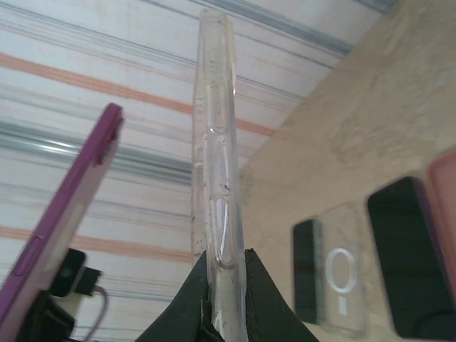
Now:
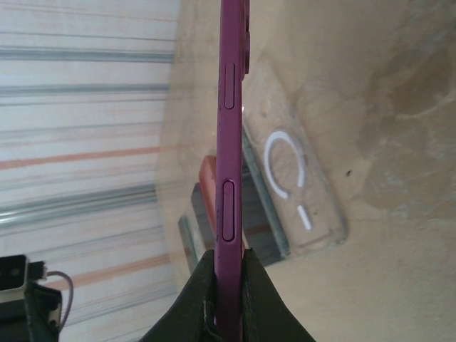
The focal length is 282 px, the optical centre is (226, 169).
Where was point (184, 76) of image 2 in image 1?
[431, 22]
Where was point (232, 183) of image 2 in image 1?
moved
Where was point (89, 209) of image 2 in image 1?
[161, 176]
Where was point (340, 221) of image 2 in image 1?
out of view
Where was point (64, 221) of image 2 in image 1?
[132, 179]
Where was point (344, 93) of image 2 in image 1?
out of view
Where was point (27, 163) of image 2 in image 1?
[133, 95]
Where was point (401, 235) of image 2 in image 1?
out of view
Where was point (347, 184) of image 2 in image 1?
out of view
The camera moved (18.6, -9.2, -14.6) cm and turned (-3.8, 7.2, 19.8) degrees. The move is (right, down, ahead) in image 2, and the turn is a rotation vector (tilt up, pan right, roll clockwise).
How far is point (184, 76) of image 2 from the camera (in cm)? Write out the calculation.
In image 1: (431, 22)
Lens distortion: small
With the camera's turn undone = (431, 22) rotated by (3.8, -7.2, -19.8) degrees = (328, -46)
Disparity in x = 328 - 184 = 144 px
Pixels from centre = 328 - 226 = 102 px
Depth = (focal length · move right - pixels from centre · move ahead) / disparity = (282 · 18.6 - 102 · (-14.6)) / 144 = (5245.2 - (-1489.2)) / 144 = 6734.4 / 144 = 46.8 cm
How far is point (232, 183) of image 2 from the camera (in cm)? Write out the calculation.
In image 1: it moved, so can't triangulate
Depth by eye ≈ 8.2 cm
